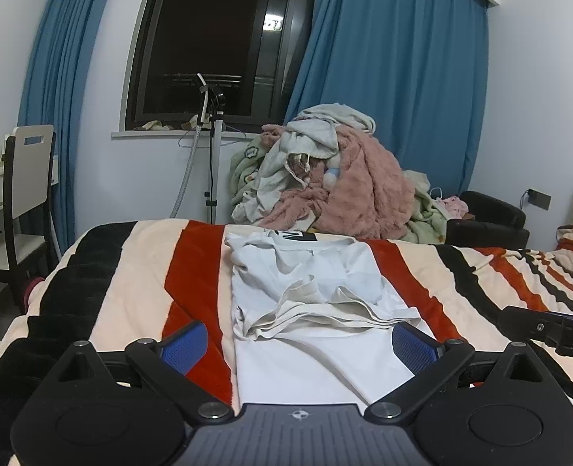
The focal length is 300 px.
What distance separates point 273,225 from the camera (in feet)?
4.134

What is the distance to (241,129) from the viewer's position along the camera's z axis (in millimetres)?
1706

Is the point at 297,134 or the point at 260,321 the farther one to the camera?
the point at 297,134

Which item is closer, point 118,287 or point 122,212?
point 118,287

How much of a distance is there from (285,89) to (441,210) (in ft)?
3.842

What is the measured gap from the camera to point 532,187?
1.391 metres

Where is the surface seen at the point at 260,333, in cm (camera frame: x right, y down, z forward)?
(-3.3, 12.5, 35.6)

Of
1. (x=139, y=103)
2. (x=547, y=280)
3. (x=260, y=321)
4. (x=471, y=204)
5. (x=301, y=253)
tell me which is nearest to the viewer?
(x=260, y=321)

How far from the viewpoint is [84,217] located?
1559 millimetres

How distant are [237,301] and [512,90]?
2277mm

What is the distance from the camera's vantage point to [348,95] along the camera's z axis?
64.41 inches

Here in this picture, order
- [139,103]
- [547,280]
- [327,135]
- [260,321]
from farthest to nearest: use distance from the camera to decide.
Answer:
1. [139,103]
2. [327,135]
3. [547,280]
4. [260,321]

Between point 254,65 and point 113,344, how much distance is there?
1802mm

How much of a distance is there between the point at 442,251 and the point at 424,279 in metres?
0.182

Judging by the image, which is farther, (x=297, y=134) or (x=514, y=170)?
(x=514, y=170)

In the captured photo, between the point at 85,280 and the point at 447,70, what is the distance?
229.2 centimetres

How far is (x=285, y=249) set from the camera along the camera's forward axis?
589 millimetres

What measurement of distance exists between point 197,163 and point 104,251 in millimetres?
1136

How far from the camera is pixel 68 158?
1.374m

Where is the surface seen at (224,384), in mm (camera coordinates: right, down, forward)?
(-65, 154, 271)

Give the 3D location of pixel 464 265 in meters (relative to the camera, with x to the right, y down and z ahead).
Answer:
(0.464, 0.080, 0.673)

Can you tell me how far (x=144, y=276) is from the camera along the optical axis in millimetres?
426

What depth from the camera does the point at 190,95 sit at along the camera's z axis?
1.630m
